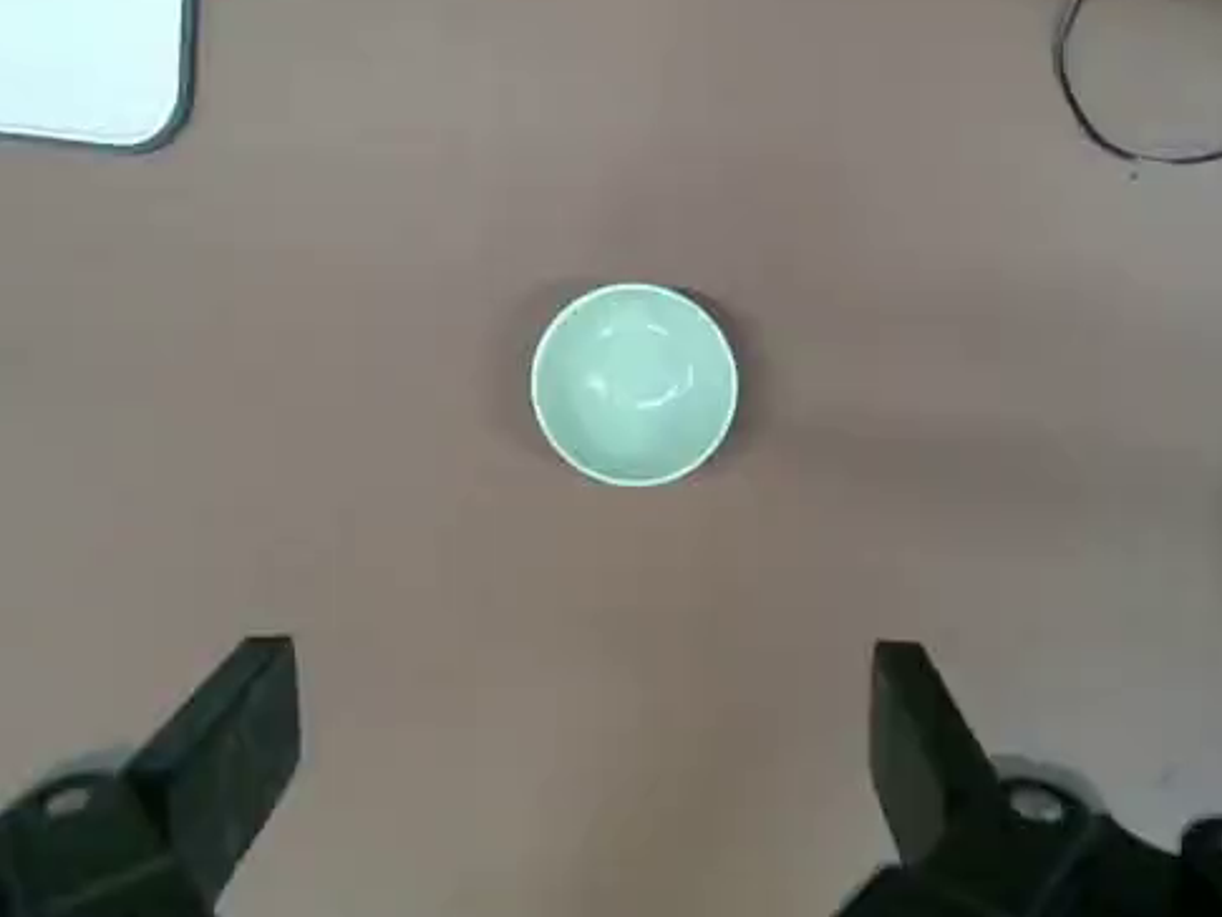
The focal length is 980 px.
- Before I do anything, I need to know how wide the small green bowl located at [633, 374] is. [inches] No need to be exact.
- 5 in
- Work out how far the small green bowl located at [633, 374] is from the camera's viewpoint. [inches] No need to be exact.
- 24 in
